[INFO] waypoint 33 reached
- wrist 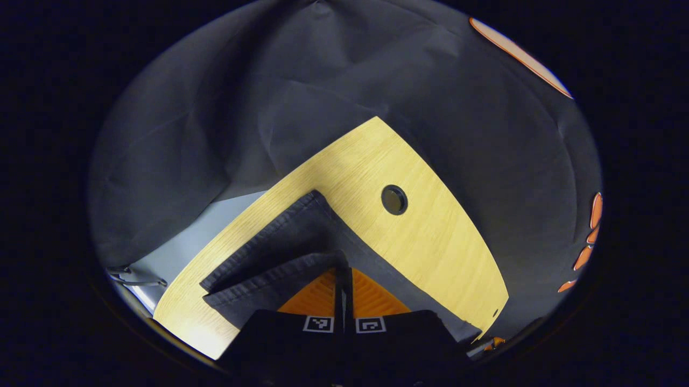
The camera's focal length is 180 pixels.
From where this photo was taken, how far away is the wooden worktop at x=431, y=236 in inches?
11 inches
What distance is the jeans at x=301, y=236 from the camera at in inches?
8 inches
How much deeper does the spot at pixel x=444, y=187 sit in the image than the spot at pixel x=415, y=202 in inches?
2 inches
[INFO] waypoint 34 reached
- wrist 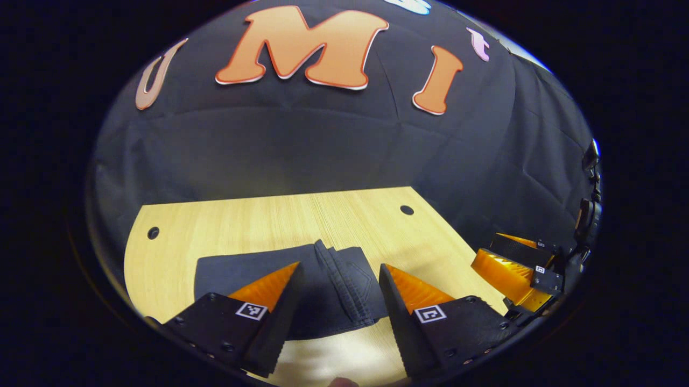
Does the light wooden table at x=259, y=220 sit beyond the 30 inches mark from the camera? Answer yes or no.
no
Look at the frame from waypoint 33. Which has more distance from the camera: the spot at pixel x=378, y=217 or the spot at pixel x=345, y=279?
the spot at pixel x=378, y=217
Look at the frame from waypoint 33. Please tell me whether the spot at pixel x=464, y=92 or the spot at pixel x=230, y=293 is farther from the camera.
the spot at pixel x=464, y=92
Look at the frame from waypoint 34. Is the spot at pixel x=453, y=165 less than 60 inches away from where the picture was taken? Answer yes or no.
yes
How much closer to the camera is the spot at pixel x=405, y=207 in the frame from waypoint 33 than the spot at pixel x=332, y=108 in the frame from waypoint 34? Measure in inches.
4 inches
